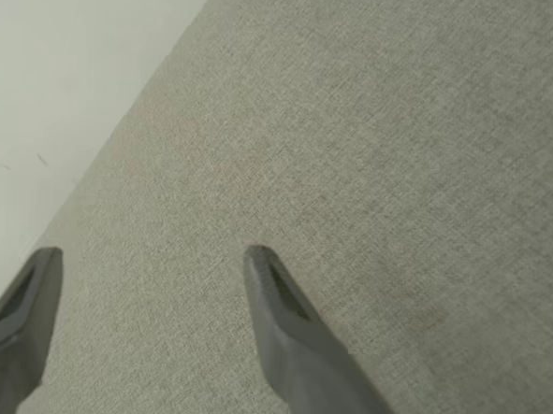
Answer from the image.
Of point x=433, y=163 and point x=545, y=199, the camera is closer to point x=545, y=199.
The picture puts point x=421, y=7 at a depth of 19.9 centimetres.
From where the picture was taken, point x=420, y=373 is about 14.5 centimetres away.
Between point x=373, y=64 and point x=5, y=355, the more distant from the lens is point x=373, y=64.
